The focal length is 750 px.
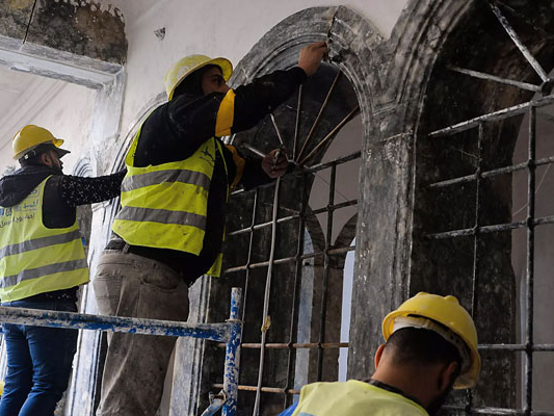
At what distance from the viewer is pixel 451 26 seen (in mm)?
2890

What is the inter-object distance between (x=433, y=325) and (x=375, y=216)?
133 centimetres

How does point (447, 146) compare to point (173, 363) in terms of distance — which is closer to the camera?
point (447, 146)

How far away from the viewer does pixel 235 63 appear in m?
4.46

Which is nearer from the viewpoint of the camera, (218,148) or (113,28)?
(218,148)

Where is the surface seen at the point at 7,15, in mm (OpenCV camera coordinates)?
(-2013, -1442, 5619)

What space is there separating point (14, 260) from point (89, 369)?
1754mm

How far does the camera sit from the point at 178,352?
444 cm

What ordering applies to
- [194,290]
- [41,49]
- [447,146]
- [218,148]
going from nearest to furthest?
[447,146] → [218,148] → [194,290] → [41,49]

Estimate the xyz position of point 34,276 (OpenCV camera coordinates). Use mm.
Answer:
(-1269, 357, 3935)

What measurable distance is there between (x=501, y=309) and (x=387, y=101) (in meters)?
0.99

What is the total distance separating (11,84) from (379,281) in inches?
294

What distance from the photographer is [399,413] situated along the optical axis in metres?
1.37

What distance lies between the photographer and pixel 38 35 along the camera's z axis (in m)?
5.75

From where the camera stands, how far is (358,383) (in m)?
1.48

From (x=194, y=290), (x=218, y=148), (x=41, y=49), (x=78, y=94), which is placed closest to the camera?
(x=218, y=148)

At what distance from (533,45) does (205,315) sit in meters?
2.30

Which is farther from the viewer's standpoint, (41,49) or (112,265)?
(41,49)

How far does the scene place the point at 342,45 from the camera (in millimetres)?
3431

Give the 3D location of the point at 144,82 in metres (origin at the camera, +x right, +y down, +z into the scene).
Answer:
(-1.00, -0.95, 5.67)

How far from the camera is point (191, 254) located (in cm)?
336

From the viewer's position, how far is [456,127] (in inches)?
116

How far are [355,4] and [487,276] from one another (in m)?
1.35
